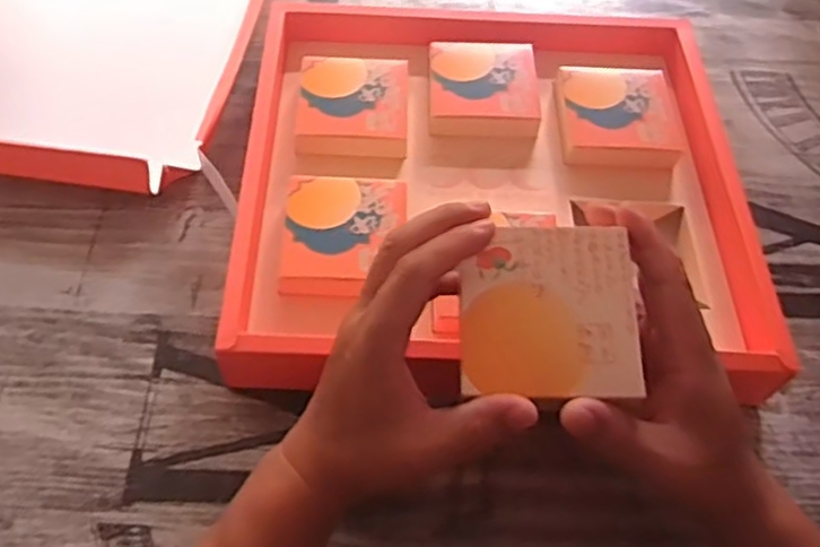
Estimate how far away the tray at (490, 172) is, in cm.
57.9
